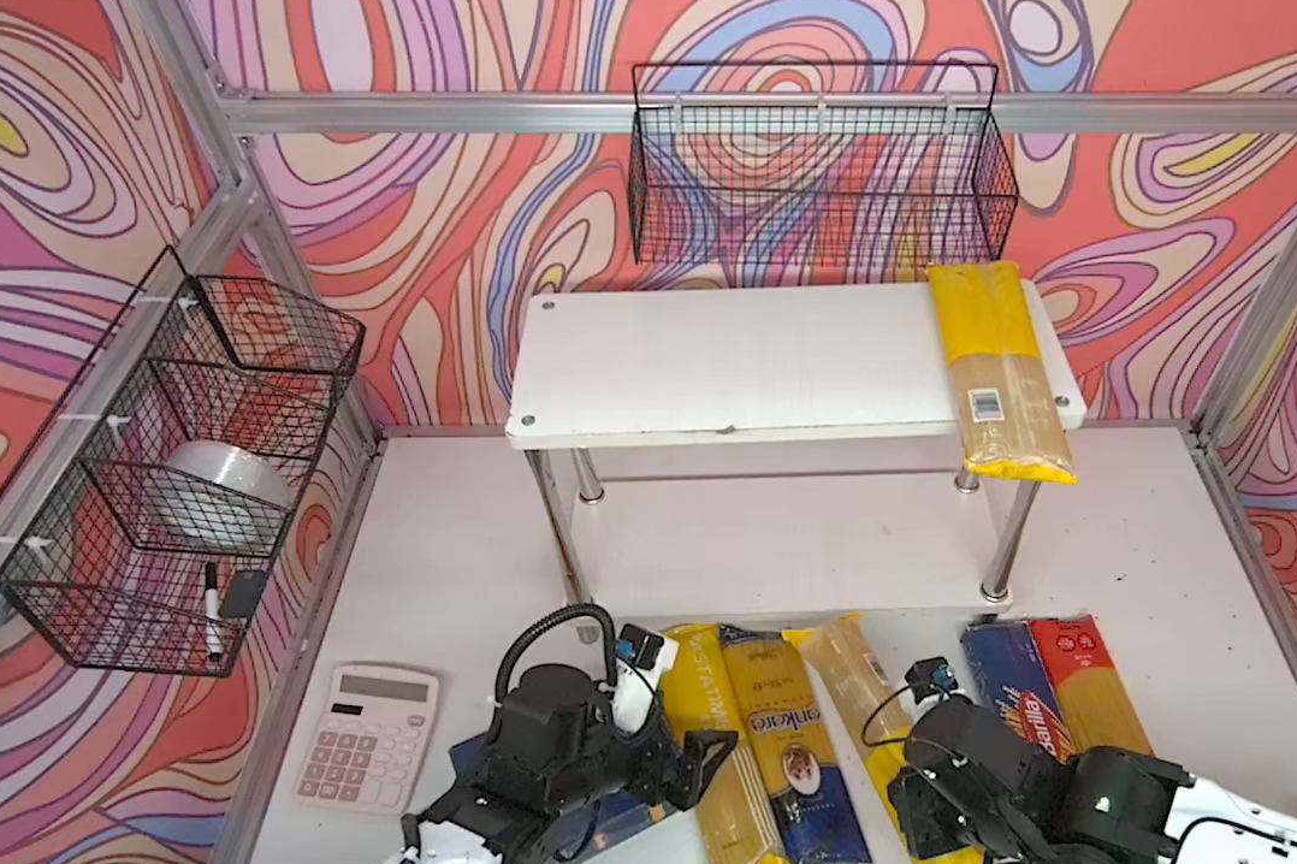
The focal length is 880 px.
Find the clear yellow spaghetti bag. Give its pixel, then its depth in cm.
(1008, 413), 72.7 cm
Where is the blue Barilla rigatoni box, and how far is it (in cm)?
(626, 809), 82.1 cm
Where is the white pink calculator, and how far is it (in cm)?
(367, 755), 90.4 cm
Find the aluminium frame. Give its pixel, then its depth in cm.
(266, 114), 90.6 cm
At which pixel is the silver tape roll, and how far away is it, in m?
(221, 461), 0.754 m
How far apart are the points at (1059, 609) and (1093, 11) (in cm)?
63.8
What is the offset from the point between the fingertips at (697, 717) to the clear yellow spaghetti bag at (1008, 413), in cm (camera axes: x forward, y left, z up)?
-12.0, -26.4, 27.9
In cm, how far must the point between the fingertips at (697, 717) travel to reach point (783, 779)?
11.5
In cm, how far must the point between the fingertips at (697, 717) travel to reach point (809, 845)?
16.3
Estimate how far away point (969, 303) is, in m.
0.836
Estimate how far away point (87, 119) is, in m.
0.748
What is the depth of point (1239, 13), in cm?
89.8
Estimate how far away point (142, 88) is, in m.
0.823
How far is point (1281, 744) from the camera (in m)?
0.935
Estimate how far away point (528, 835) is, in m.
0.634
